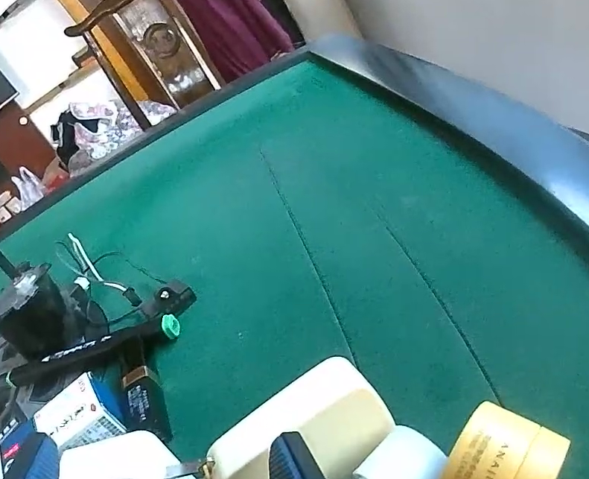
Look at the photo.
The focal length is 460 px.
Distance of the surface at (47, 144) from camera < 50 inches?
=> nope
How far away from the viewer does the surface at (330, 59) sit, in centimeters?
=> 52.0 centimeters
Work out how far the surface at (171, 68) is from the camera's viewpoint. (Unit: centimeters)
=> 116.2 centimeters
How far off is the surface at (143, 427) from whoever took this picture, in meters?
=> 0.194 meters
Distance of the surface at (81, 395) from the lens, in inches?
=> 7.7 inches
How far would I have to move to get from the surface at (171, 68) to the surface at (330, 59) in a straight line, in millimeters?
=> 779 millimeters
